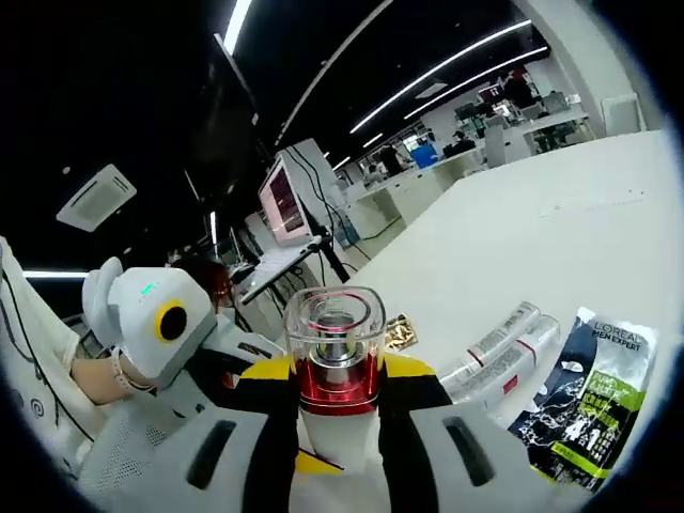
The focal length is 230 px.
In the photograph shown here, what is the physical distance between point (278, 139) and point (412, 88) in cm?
328.0

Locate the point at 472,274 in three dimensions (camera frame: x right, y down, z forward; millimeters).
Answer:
(208, 27, 306)

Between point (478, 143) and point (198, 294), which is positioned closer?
point (198, 294)

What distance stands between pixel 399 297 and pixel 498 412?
0.272 metres

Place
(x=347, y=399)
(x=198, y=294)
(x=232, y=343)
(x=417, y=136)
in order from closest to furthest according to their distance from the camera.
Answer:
(x=347, y=399) → (x=198, y=294) → (x=232, y=343) → (x=417, y=136)

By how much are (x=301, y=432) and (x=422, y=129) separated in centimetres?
619.3

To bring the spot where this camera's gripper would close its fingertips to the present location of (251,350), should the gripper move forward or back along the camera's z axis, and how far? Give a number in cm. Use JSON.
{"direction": "forward", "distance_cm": 2.4}

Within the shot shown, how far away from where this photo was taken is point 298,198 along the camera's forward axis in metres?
0.561

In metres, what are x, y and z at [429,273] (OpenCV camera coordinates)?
(0.166, 0.030, 0.392)

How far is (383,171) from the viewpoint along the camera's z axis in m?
4.509

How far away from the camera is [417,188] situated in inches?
100.56

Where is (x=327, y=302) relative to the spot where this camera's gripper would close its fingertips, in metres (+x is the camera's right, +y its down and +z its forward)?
(-0.016, -0.036, -0.033)

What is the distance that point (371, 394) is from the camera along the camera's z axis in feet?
0.261

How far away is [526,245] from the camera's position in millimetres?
268

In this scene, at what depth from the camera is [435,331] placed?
10.01 inches

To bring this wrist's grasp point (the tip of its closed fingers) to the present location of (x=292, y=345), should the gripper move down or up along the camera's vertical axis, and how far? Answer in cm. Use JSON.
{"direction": "up", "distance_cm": 2.1}

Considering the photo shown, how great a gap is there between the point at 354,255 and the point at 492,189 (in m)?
2.926

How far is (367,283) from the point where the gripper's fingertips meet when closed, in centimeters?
38.4

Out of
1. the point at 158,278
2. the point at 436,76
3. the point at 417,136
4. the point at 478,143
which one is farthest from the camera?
the point at 417,136

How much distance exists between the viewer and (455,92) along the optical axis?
386.5 centimetres

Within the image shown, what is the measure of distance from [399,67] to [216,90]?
13.799 ft

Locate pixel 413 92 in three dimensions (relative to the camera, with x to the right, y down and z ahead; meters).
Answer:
(1.778, -3.943, 4.142)

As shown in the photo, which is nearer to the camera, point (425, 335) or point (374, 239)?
point (425, 335)

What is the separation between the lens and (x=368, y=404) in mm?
77

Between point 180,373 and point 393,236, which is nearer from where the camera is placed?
point 180,373

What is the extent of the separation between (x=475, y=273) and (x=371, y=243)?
333.9 centimetres

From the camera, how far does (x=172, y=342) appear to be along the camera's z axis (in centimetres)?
10.2
